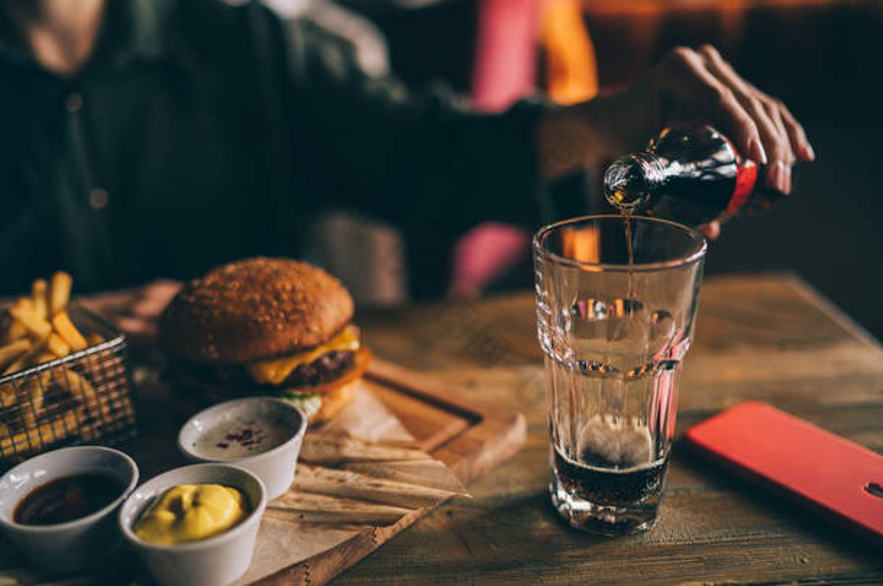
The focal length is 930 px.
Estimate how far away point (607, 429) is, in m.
0.401
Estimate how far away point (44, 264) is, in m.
0.700
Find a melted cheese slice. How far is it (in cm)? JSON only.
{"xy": [301, 358], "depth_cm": 48.8}
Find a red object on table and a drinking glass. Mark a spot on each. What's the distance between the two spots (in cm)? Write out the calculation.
Red object on table: pixel (798, 462), depth ≈ 42.4 cm
Drinking glass: pixel (614, 361), depth ≈ 39.5 cm
Offset in the image plane ≈ 10.1 cm
Depth offset = 42.4 - 39.5 = 2.9 cm
Distance = sqrt(offset in the image plane^2 + depth offset^2) = sqrt(10.1^2 + 2.9^2) = 10.5 cm
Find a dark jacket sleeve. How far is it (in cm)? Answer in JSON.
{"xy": [406, 145], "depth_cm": 70.9}
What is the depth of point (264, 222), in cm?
76.8
